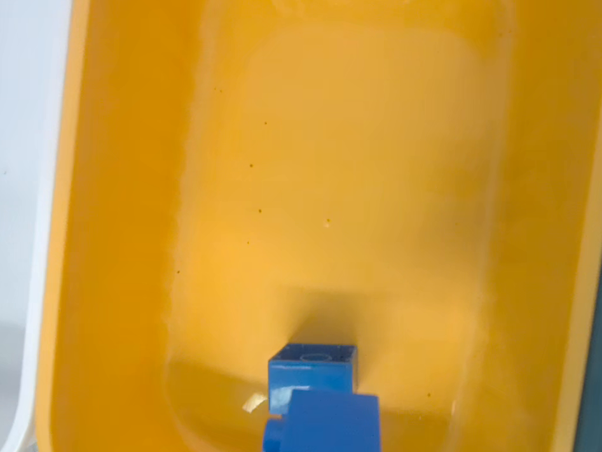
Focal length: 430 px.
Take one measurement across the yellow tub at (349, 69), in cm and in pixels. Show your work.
Actual span ≈ 16.2 cm
Edges: (55, 201), (596, 273)
Apparent span = √((596 - 55)² + (273 - 201)²) = 546 px
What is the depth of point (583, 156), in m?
0.12
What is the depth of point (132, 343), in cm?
17.8
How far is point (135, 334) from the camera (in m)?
0.18
